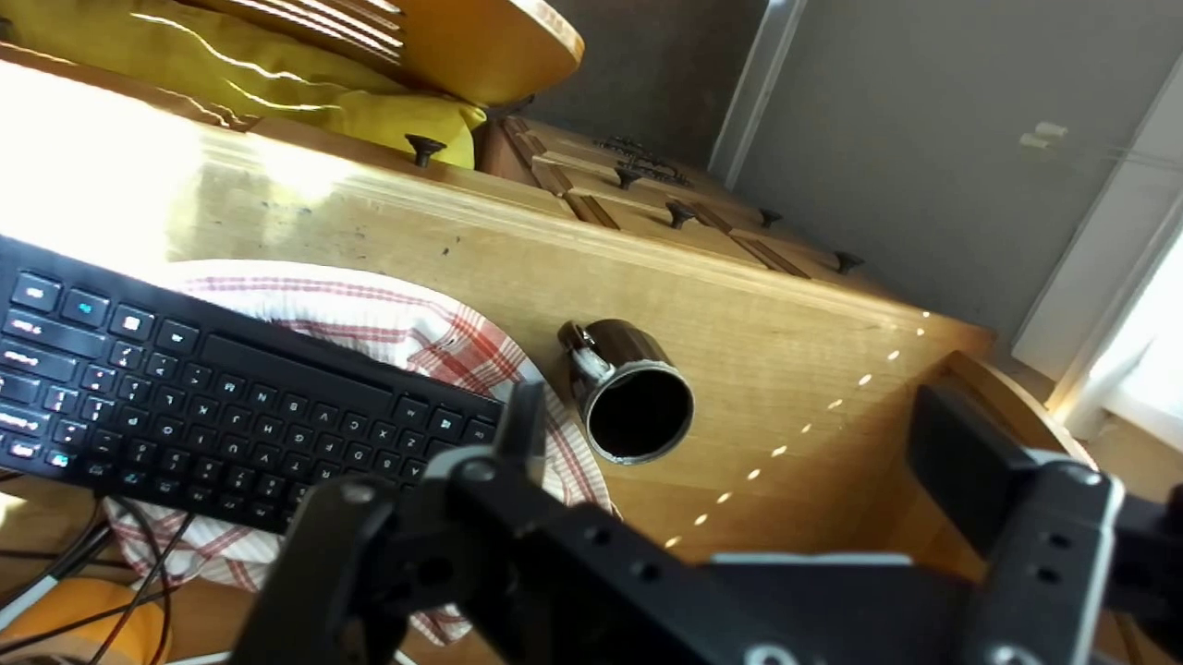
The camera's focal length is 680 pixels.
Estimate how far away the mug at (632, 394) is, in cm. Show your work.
Real span ≈ 10.2 cm
Opposite edges: (606, 320), (655, 459)
Span in the image = √((655 − 606)² + (459 − 320)²) = 147 px
Distance = focal length × real span / span in the image = 680 × 10.2 / 147 = 47.2 cm
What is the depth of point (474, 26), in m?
0.40
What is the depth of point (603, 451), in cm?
44.1
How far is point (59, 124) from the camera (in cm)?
36.5
